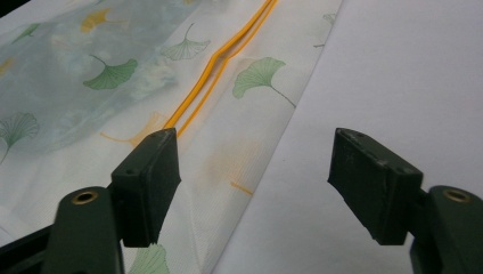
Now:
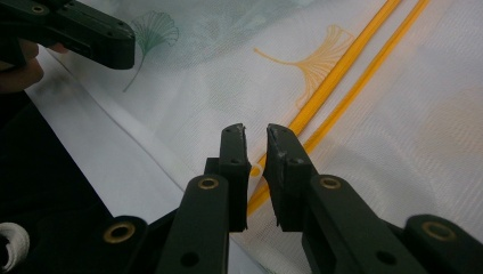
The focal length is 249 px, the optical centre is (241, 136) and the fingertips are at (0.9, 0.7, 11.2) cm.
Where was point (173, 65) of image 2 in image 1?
[33, 154]
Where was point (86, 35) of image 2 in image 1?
out of view
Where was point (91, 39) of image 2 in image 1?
out of view
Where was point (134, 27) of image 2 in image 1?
[2, 126]
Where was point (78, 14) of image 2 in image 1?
out of view
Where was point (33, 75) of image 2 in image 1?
out of view
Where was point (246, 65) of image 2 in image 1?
[94, 146]
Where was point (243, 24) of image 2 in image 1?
[98, 115]
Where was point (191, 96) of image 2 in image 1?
[48, 175]
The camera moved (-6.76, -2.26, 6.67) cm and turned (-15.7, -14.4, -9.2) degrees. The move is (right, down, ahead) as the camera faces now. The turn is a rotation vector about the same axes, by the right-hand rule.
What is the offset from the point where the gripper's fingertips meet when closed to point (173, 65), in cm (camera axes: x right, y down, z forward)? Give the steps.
Match in image 1: (33, 154)
Lens distortion: small
With the camera's turn undone = (33, 154) rotated by (15.7, 14.4, 9.2) degrees = (123, 62)
Disparity in x = 123 - 173 = -50 px
Pixels from centre = 123 - 241 = -118 px
Depth = (focal length · move right - pixels from centre · move ahead) / disparity = (249 · (-6.76) - (-118) · 6.67) / (-50) = (-1683.24 - (-787.06)) / (-50) = -896.18 / (-50) = 17.9 cm
Right of the camera = (x - centre x) · depth / focal length = (173 - 241) · 17.9 / 249 = -4.9 cm
Down from the camera = (y - centre y) · depth / focal length = (65 - 136) · 17.9 / 249 = -5.1 cm
From the fingertips = (right, down, depth) - fingertips = (-4.9, -5.1, 17.9) - (0.9, 0.7, 11.2) = (-5.8, -5.8, 6.7) cm
Would the fingertips close on that exact spot? no
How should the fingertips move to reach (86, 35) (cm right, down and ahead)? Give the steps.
Match in image 1: out of view, so can't triangulate
Depth by eye ≈ 13.4 cm
Right of the camera ≈ -8.5 cm
Down from the camera ≈ -5.5 cm
From the fingertips = (right, down, depth) - fingertips = (-8.5, -5.5, 13.4) - (0.9, 0.7, 11.2) = (-9.4, -6.2, 2.2) cm
Would the fingertips close on that exact spot? no
